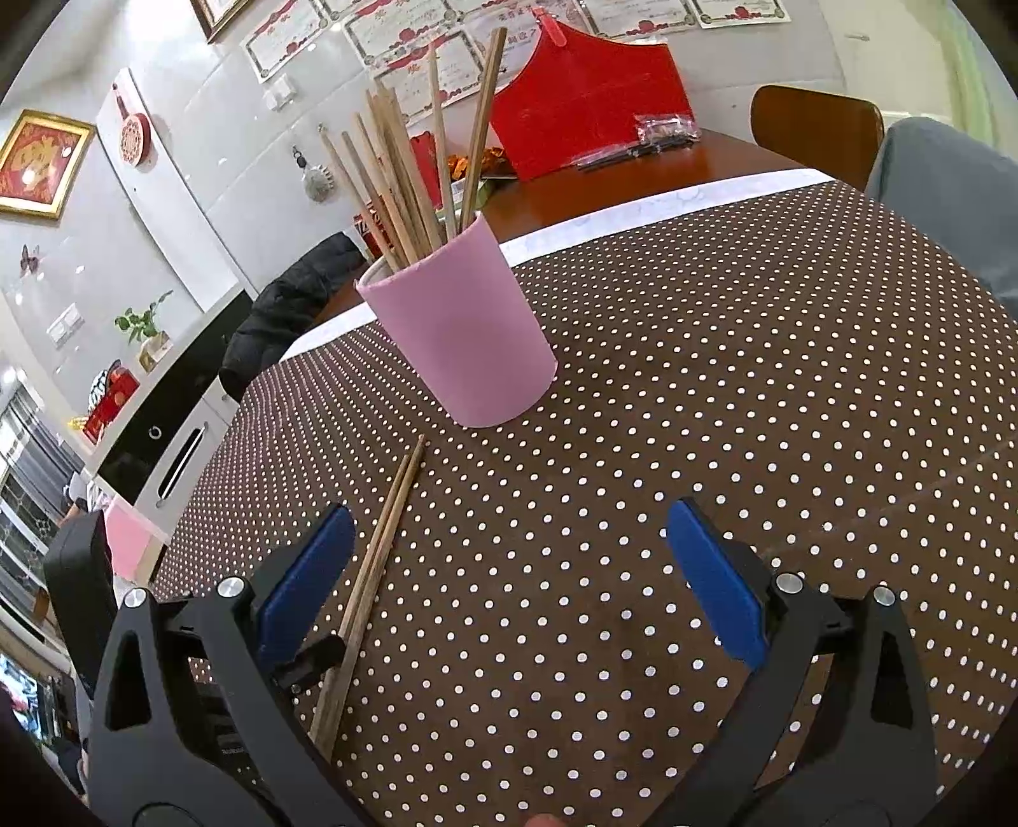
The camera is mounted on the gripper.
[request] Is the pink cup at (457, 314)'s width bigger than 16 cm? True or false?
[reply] false
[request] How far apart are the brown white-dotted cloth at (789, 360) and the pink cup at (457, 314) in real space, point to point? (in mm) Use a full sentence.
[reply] The actual distance between the brown white-dotted cloth at (789, 360) and the pink cup at (457, 314) is close to 180 mm.
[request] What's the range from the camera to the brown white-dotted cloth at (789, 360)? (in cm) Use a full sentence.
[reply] From the viewpoint of this photo, the brown white-dotted cloth at (789, 360) is 17.2 cm away.
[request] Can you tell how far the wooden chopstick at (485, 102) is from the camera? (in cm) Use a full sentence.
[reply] From where the picture was taken, the wooden chopstick at (485, 102) is about 16.9 cm away.
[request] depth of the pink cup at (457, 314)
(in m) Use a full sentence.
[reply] Looking through the camera, the pink cup at (457, 314) is about 0.195 m away.
